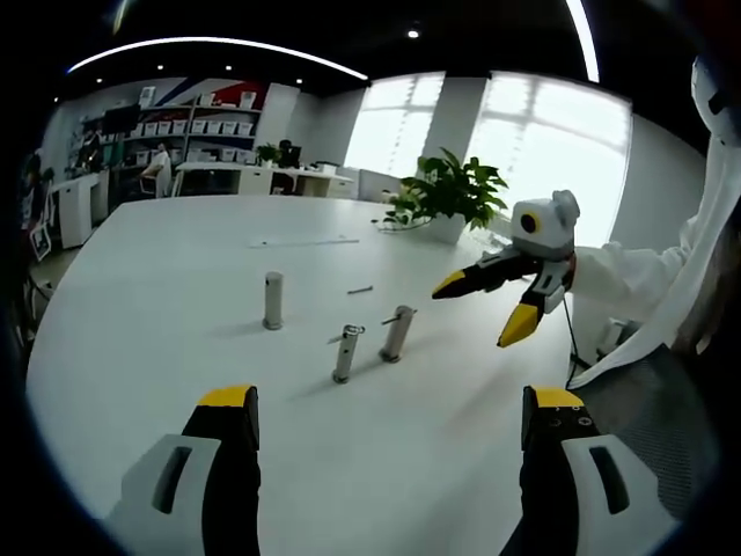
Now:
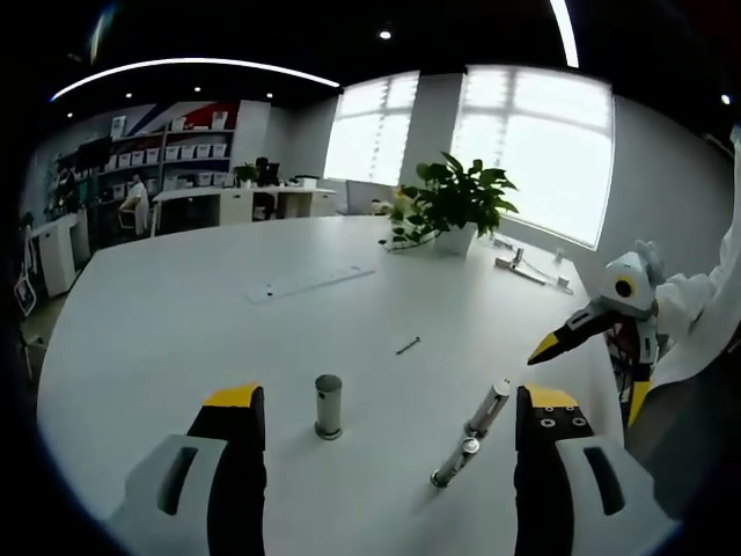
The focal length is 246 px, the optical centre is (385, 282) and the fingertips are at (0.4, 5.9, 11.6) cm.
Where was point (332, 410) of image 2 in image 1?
[274, 305]
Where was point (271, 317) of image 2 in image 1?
[260, 260]
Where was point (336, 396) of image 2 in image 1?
[277, 289]
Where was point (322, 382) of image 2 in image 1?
[271, 278]
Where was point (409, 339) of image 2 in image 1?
[363, 287]
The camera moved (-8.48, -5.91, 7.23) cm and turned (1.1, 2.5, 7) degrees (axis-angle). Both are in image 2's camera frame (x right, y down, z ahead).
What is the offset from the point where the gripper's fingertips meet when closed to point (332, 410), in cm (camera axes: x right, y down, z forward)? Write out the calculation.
Same point in image 1: (274, 305)
Lens distortion: too large to triangulate
Estimated depth ≈ 16.7 cm
Right of the camera ≈ -4.1 cm
Down from the camera ≈ 9.8 cm
From the fingertips = (right, down, depth) - fingertips = (-4.1, 9.8, 16.7) - (0.4, 5.9, 11.6) = (-4.5, 3.9, 5.1) cm
Between the fingers? no
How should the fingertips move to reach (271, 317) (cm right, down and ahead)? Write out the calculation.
Same point in image 1: (260, 260)
Lens distortion: too large to triangulate
Estimated depth ≈ 32.5 cm
Right of the camera ≈ -16.5 cm
Down from the camera ≈ 5.1 cm
From the fingertips = (right, down, depth) - fingertips = (-16.5, 5.1, 32.5) - (0.4, 5.9, 11.6) = (-16.9, -0.8, 20.9) cm
Between the fingers? no
